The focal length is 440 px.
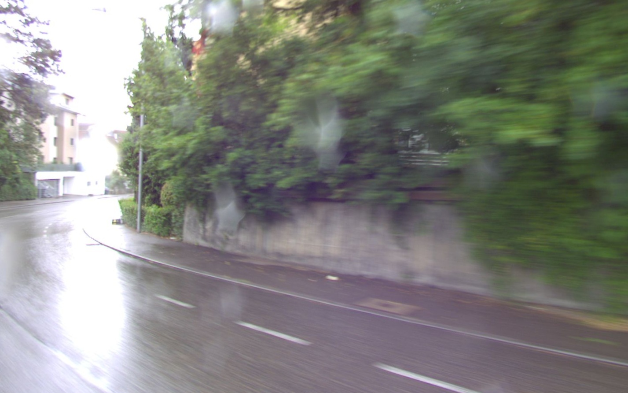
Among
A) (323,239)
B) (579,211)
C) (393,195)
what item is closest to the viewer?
(579,211)

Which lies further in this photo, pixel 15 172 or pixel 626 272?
pixel 15 172

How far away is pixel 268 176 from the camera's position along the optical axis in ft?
29.0

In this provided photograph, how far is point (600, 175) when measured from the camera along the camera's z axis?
5.80 m

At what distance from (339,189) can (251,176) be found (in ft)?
6.83

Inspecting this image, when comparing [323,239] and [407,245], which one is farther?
[323,239]

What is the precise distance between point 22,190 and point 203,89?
3938 centimetres

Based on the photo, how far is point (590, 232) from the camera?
5637 mm

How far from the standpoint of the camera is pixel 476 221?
6474 millimetres

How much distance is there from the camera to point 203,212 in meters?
12.2

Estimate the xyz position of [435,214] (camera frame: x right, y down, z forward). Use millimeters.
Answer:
(1857, 269, 7044)

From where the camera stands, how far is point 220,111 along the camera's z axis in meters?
11.0

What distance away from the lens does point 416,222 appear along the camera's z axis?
24.3 ft

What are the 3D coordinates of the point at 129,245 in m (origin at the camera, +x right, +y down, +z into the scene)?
(-5.01, 1.29, 11.50)

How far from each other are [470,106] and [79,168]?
65.4 metres

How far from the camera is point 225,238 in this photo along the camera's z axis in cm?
1134

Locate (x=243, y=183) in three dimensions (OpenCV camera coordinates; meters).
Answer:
(-1.60, -0.30, 9.78)

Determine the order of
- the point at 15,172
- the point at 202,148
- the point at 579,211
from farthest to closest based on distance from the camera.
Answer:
the point at 15,172
the point at 202,148
the point at 579,211

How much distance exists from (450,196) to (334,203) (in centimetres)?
233

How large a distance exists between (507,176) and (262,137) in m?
4.95

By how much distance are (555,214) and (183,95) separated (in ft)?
26.6

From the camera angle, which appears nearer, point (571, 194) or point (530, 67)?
point (530, 67)

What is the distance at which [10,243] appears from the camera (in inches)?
453
